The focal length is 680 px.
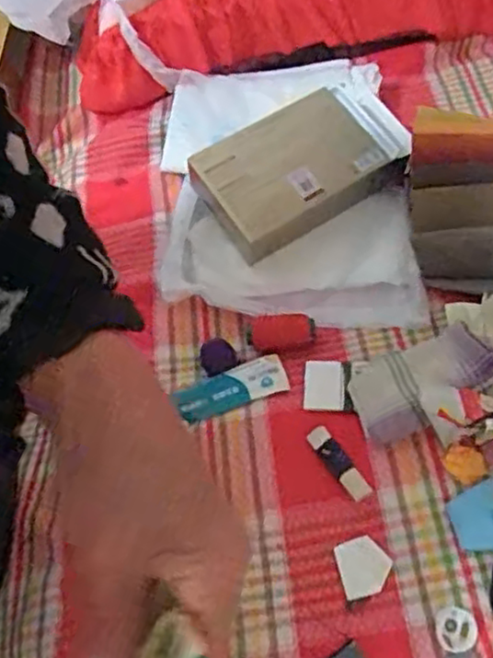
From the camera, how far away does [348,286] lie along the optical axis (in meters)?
0.58

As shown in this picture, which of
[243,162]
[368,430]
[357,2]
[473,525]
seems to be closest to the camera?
[473,525]

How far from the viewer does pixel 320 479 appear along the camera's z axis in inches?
18.86

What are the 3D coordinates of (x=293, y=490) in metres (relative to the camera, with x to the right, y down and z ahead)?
(0.032, 0.106, 0.479)

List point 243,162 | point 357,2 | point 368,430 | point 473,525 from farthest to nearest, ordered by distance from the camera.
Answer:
point 357,2, point 243,162, point 368,430, point 473,525

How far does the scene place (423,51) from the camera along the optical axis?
0.71 meters

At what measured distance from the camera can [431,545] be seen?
1.480ft

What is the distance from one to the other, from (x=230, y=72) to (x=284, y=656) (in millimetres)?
532

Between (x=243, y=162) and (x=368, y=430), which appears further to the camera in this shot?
(x=243, y=162)

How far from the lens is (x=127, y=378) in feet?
0.96

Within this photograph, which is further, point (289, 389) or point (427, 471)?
point (289, 389)

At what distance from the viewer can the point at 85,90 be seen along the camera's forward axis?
2.358 ft

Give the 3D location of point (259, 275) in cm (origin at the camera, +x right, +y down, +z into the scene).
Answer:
(1.2, -4.8, 59.1)

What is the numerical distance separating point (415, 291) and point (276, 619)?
0.875 ft

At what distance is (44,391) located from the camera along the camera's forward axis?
286mm

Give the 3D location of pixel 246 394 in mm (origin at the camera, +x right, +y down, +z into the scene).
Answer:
(0, 47, 524)

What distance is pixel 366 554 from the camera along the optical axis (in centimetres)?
45.5

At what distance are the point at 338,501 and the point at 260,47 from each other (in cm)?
45.7

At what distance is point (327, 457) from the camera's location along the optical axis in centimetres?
48.5

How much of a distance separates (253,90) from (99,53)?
166mm

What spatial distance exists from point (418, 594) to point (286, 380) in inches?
6.59

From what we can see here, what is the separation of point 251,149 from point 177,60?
6.57 inches

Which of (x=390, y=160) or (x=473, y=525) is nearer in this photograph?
(x=473, y=525)
